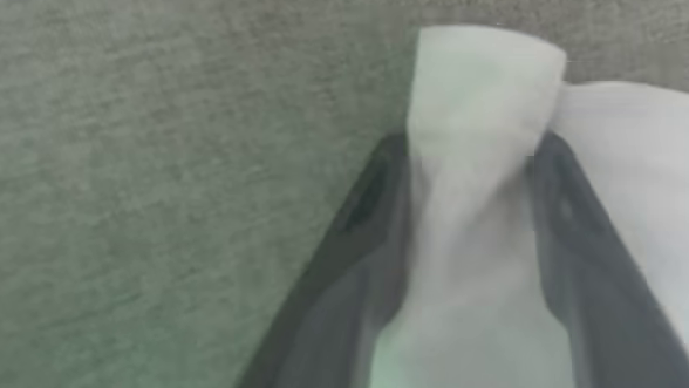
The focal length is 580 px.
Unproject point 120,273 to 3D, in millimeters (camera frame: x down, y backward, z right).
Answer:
(10, -91, -30)

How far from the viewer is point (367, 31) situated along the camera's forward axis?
0.080 meters

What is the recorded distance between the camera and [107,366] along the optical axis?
95 mm

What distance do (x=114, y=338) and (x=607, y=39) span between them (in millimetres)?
84

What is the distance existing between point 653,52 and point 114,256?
3.30 inches

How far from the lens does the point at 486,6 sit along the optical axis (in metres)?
0.078

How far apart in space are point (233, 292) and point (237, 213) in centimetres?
1.2

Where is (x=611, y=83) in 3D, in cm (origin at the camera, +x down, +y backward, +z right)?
(-1.7, -8.1, 4.1)

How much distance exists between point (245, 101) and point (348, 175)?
0.70 inches

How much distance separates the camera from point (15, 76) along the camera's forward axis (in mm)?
84

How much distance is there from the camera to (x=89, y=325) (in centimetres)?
9.3

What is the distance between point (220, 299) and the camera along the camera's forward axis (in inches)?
3.62

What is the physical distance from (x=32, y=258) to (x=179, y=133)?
0.026 metres

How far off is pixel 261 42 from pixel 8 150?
0.116 feet

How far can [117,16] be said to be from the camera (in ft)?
0.265

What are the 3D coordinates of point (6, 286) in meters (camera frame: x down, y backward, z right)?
(0.012, -0.092, -0.044)

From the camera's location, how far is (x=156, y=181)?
0.087 meters

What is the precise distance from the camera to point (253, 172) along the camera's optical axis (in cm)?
8.6
